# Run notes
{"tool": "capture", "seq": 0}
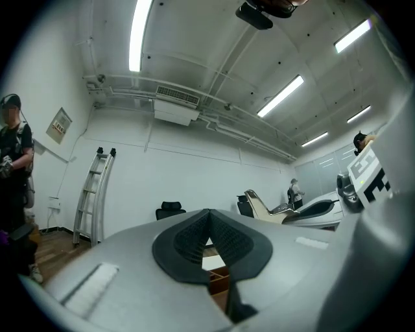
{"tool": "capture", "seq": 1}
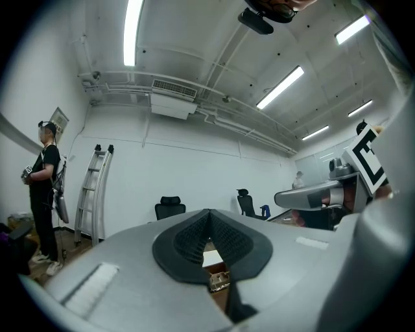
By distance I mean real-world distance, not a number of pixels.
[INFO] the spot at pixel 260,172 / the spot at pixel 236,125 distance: 16.3 feet.
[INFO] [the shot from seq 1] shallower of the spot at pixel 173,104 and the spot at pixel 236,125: The spot at pixel 173,104.
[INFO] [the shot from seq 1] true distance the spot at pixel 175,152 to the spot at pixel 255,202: 23.4 feet.
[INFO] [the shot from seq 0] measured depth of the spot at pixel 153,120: 20.1 feet.
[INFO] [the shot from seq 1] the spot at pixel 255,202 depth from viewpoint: 23.9 feet.
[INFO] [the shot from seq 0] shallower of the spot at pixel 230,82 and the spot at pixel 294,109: The spot at pixel 230,82.
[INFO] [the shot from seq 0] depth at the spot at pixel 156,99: 14.7 feet.
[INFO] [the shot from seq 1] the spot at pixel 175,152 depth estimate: 19.4 feet.
